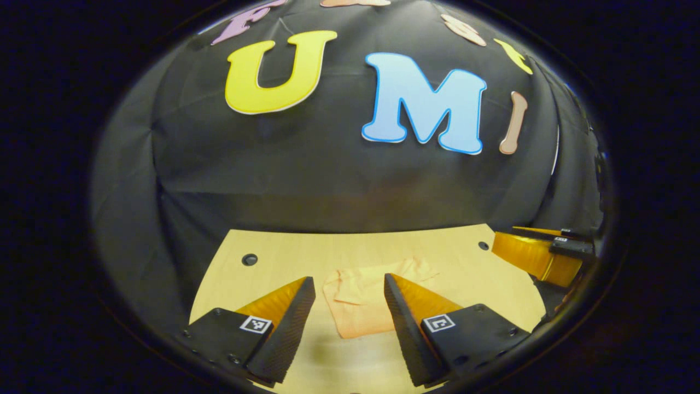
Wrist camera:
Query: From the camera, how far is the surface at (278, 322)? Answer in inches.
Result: Approximately 2.8 inches.
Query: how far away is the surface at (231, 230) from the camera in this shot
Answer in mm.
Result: 603 millimetres, roughly.
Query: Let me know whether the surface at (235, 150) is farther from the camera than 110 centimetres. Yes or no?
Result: No.
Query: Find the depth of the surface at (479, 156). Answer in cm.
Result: Its depth is about 49.0 centimetres.
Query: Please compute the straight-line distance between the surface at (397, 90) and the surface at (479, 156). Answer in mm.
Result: The distance is about 395 millimetres.
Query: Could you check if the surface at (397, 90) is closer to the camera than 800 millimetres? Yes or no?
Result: Yes.
